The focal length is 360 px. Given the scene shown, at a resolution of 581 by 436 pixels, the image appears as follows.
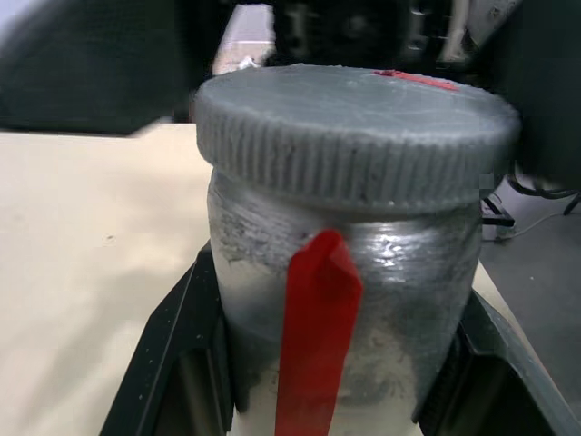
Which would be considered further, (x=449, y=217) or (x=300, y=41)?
(x=300, y=41)

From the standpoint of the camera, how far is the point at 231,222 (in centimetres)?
5.8

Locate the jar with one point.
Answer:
(340, 272)

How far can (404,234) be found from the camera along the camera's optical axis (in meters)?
0.054

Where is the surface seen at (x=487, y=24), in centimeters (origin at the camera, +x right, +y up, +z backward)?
(5.1, 5.1, -9.1)

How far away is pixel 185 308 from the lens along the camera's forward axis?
0.064 meters

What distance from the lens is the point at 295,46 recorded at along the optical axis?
0.352 ft

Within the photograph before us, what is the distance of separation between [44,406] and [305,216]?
9.98 inches

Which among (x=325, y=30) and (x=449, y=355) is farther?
(x=325, y=30)

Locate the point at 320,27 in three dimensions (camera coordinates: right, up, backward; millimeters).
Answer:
(8, 55, -102)

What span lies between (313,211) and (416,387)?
0.036m

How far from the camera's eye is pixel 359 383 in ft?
0.191

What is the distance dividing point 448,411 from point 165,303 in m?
0.055

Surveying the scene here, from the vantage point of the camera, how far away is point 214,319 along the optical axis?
0.062 metres

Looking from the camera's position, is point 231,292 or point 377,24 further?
point 377,24

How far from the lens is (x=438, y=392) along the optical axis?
6.4cm

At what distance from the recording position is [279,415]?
6.3 centimetres
